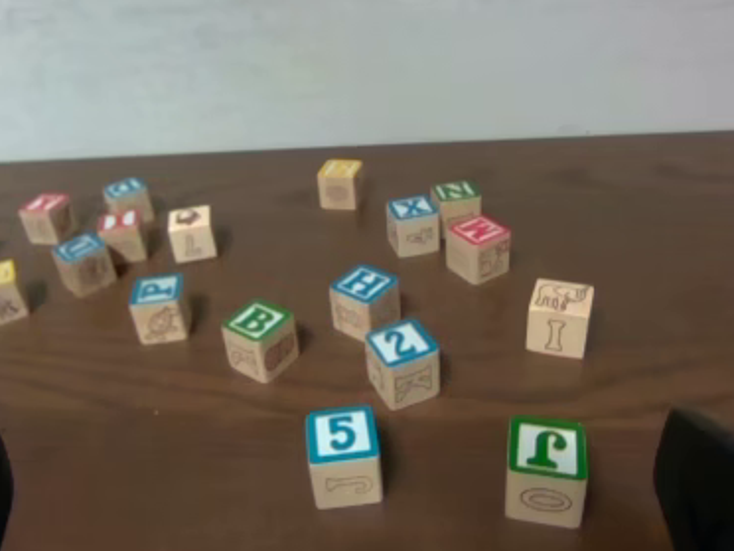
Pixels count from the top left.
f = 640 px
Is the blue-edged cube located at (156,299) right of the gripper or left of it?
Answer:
left
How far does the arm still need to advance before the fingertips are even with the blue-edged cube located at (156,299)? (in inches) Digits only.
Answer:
10.2
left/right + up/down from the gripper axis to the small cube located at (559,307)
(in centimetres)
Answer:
12.3 right, then 9.6 down
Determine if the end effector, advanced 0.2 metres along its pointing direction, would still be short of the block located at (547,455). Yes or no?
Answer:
No.
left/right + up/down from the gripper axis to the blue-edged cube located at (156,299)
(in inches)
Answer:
3.9 left, then 4.6 down
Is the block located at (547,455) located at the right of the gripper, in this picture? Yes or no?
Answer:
Yes.
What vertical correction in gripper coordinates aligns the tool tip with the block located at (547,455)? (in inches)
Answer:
4.4 down
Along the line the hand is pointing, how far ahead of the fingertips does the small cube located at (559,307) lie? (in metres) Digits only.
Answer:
0.218
